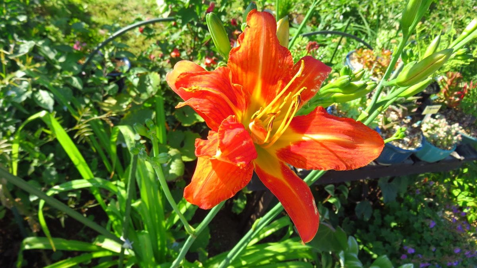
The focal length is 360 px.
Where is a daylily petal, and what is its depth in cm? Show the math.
Position in the image: (327, 142)
Edges: (271, 146), (383, 144)
Apparent span = √((383 − 271)² + (146 − 144)²) = 112 px
Real span ≈ 6.7 cm
Depth = focal length × real span ÷ apparent span = 360 × 6.7 ÷ 112 = 21.5 cm
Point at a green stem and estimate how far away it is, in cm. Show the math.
Position in the image: (264, 222)
Edges: (219, 266), (322, 170)
Apparent span = √((322 − 219)² + (266 − 170)²) = 141 px
Real span ≈ 12.0 cm
Depth = focal length × real span ÷ apparent span = 360 × 12.0 ÷ 141 = 30.6 cm
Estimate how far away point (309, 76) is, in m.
0.23
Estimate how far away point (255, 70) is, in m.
0.23
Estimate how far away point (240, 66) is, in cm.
22.1
